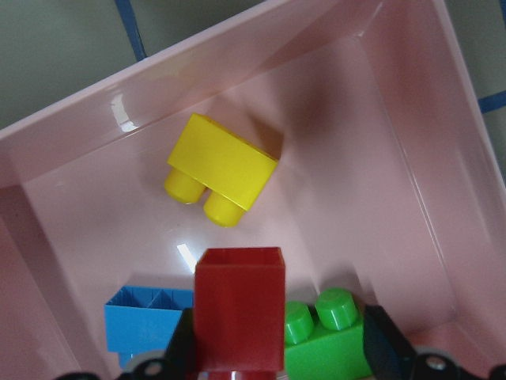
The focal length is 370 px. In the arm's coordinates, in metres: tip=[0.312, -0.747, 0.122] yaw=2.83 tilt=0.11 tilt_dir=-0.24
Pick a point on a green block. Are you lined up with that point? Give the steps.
Green block: at (324, 346)
Where the gripper would land: (282, 325)
Offset right in the picture ≈ 0.024 m
Offset up in the picture ≈ -0.056 m
Picture right, in the arm's axes = (cos(yaw), sin(yaw)) = (cos(2.83), sin(2.83)) = (-0.952, 0.307)
Picture up, in the arm's axes = (-sin(yaw), cos(yaw)) = (-0.307, -0.952)
Move = offset right × picture right + offset up × picture up = 0.024 × (-0.952, 0.307) + (-0.056) × (-0.307, -0.952) = (-0.006, 0.061) m
Goal = tip + move = (0.312, -0.747) + (-0.006, 0.061) = (0.306, -0.686) m
Length of the move = √((-0.006)² + 0.061²) = 0.061 m
Lined up (within 0.02 m)? 0.061 ≥ 0.02, so no
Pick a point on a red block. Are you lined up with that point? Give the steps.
Red block: at (239, 281)
Where the gripper would land: (282, 325)
Offset right in the picture ≈ -0.016 m
Offset up in the picture ≈ 0.026 m
Picture right, in the arm's axes = (cos(yaw), sin(yaw)) = (cos(2.83), sin(2.83)) = (-0.952, 0.307)
Picture up, in the arm's axes = (-sin(yaw), cos(yaw)) = (-0.307, -0.952)
Move = offset right × picture right + offset up × picture up = -0.016 × (-0.952, 0.307) + 0.026 × (-0.307, -0.952) = (0.007, -0.030) m
Goal = tip + move = (0.312, -0.747) + (0.007, -0.030) = (0.319, -0.777) m
Length of the move = √(0.007² + (-0.030)²) = 0.031 m
Lined up (within 0.02 m)? 0.031 ≥ 0.02, so no
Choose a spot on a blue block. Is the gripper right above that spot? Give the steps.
Blue block: at (143, 316)
Where the gripper would land: (282, 325)
Offset right in the picture ≈ -0.101 m
Offset up in the picture ≈ -0.038 m (measured parallel to the ground, though from here the point appears above the landing spot)
Picture right, in the arm's axes = (cos(yaw), sin(yaw)) = (cos(2.83), sin(2.83)) = (-0.952, 0.307)
Picture up, in the arm's axes = (-sin(yaw), cos(yaw)) = (-0.307, -0.952)
Move = offset right × picture right + offset up × picture up = -0.101 × (-0.952, 0.307) + (-0.038) × (-0.307, -0.952) = (0.108, 0.005) m
Goal = tip + move = (0.312, -0.747) + (0.108, 0.005) = (0.420, -0.742) m
Length of the move = √(0.108² + 0.005²) = 0.108 m
Lined up (within 0.02 m)? 0.108 ≥ 0.02, so no
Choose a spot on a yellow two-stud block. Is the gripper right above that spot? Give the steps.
Yellow two-stud block: at (209, 157)
Where the gripper would land: (282, 325)
Offset right in the picture ≈ -0.050 m
Offset up in the picture ≈ 0.072 m
Picture right, in the arm's axes = (cos(yaw), sin(yaw)) = (cos(2.83), sin(2.83)) = (-0.952, 0.307)
Picture up, in the arm's axes = (-sin(yaw), cos(yaw)) = (-0.307, -0.952)
Move = offset right × picture right + offset up × picture up = -0.050 × (-0.952, 0.307) + 0.072 × (-0.307, -0.952) = (0.025, -0.084) m
Goal = tip + move = (0.312, -0.747) + (0.025, -0.084) = (0.337, -0.831) m
Length of the move = √(0.025² + (-0.084)²) = 0.088 m
Lined up (within 0.02 m)? 0.088 ≥ 0.02, so no
